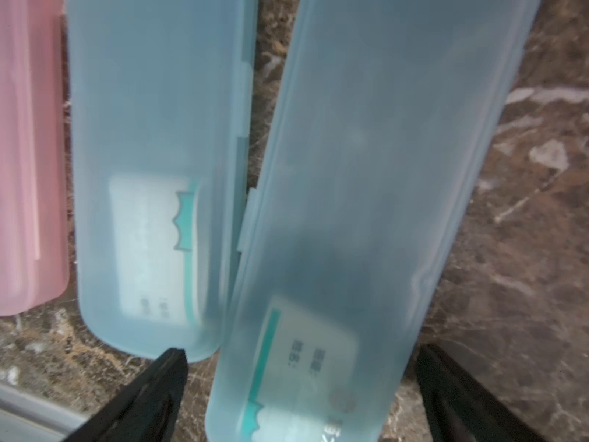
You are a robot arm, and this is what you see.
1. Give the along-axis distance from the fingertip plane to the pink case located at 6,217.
Roughly 1.5 inches
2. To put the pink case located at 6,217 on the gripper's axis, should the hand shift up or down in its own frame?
Up
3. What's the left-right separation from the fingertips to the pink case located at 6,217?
5.3 inches to the left
